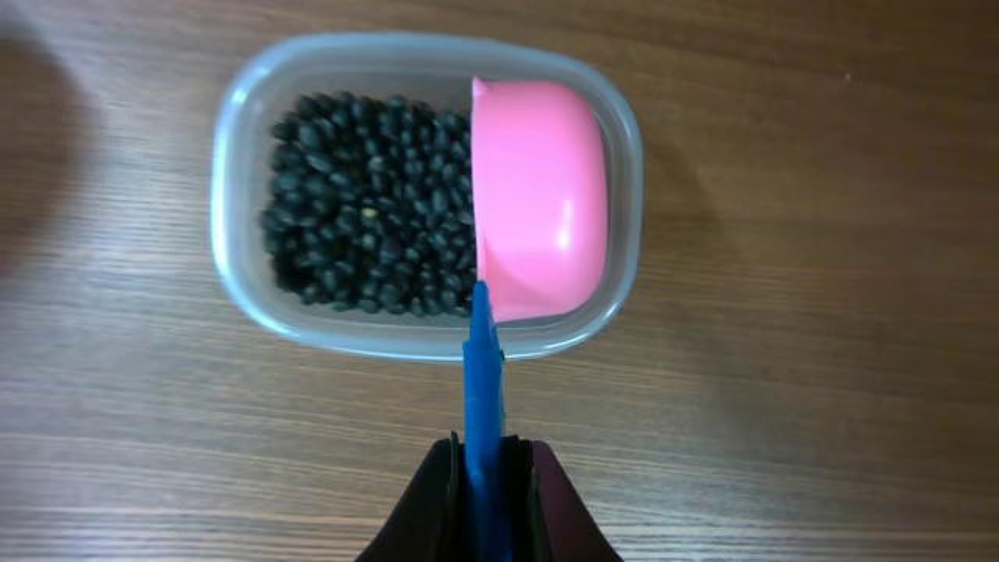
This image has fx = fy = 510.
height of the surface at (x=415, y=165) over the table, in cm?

Approximately 4.0 centimeters.

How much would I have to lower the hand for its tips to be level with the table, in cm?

Approximately 17.0 centimeters.

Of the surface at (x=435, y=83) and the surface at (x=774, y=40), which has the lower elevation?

The surface at (x=774, y=40).

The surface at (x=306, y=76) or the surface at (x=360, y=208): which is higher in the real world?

The surface at (x=306, y=76).

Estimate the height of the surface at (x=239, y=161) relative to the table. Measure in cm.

Approximately 7.1 centimeters.

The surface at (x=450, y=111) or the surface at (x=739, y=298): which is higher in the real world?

The surface at (x=450, y=111).

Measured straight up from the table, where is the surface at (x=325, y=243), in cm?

Approximately 5.1 centimeters.

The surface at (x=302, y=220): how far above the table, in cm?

Approximately 5.6 centimeters.

